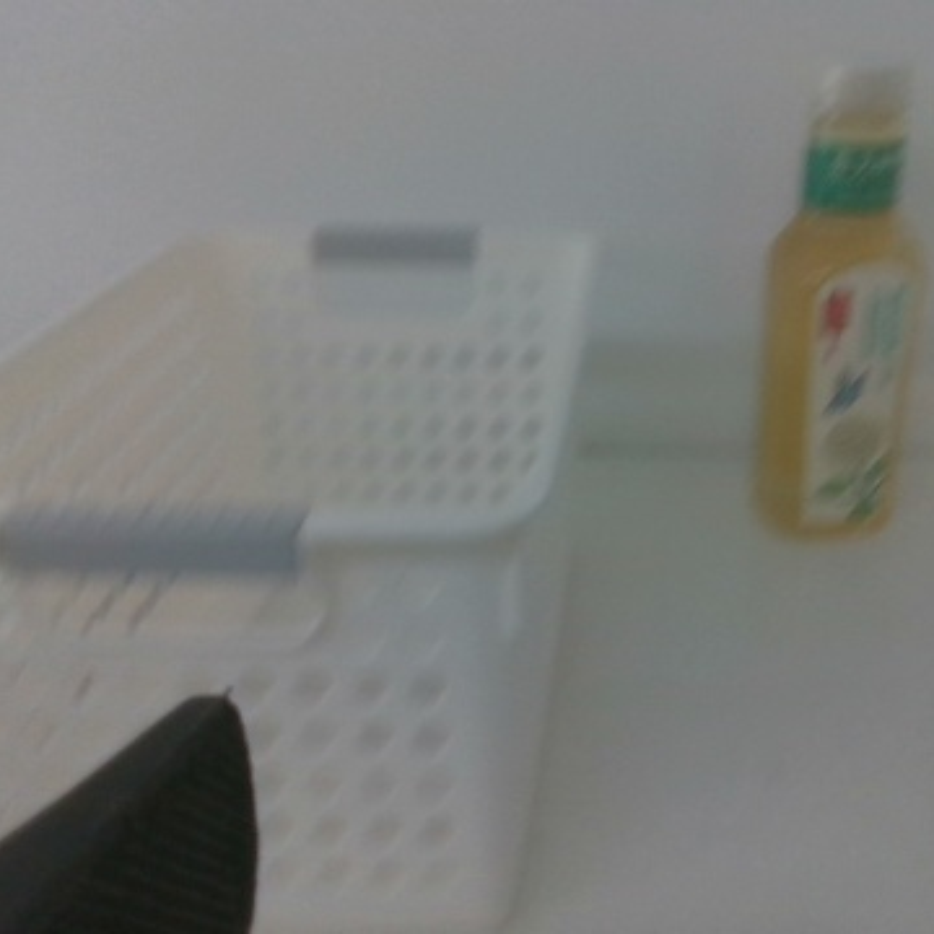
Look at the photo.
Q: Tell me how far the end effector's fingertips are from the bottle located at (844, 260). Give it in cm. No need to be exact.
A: That's about 39 cm.
